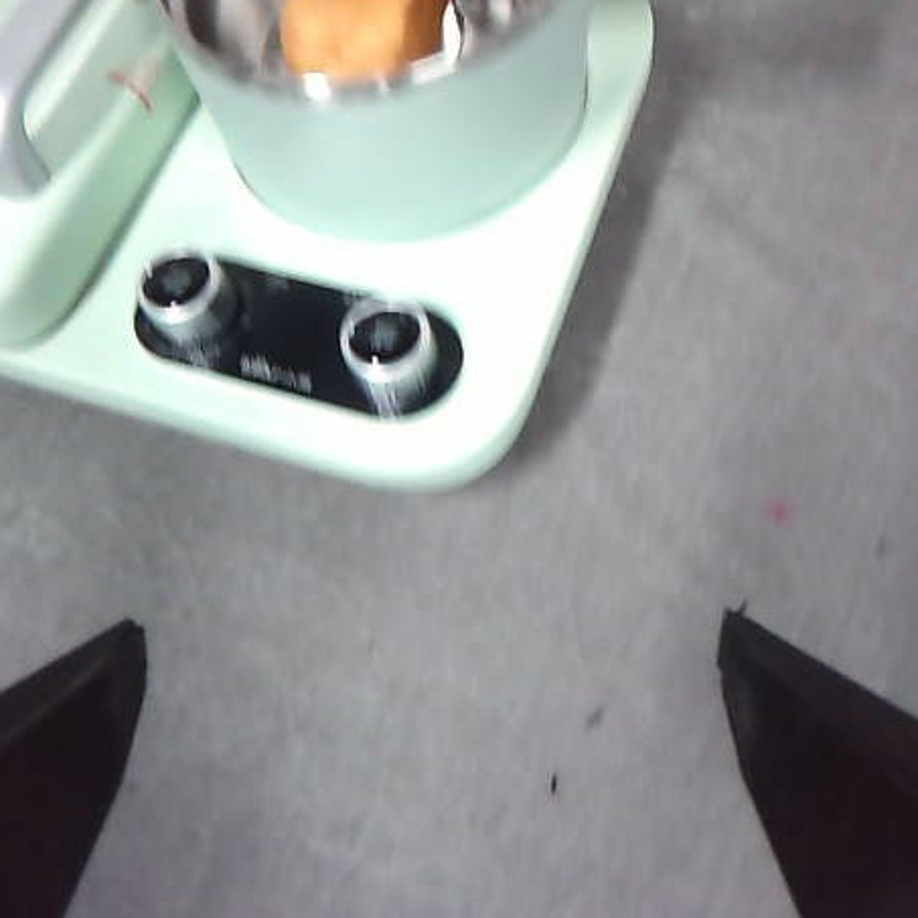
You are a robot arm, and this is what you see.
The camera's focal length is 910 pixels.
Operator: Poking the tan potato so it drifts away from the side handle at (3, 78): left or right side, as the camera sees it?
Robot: Left.
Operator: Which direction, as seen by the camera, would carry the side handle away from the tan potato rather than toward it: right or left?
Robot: Left.
